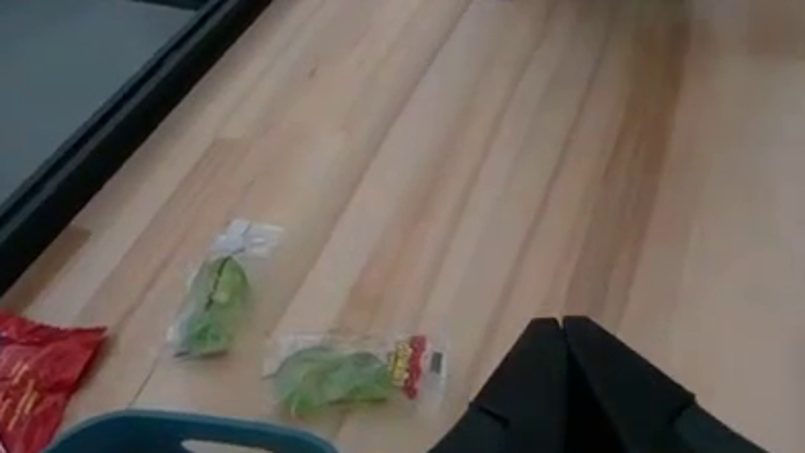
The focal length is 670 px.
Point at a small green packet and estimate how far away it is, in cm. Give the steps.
Pixel: (228, 277)
Edge pixels: (193, 276), (250, 301)
Span in the image = √((250 − 193)² + (301 − 276)²) = 62 px
Physical span ≈ 2.6 cm
Distance from the camera = focal length × physical span ÷ span in the image = 670 × 2.6 ÷ 62 = 28.1 cm
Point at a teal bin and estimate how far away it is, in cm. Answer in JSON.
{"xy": [128, 443], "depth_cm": 19.8}
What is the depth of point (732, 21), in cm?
40.3
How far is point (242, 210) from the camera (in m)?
0.33
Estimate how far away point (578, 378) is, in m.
0.08
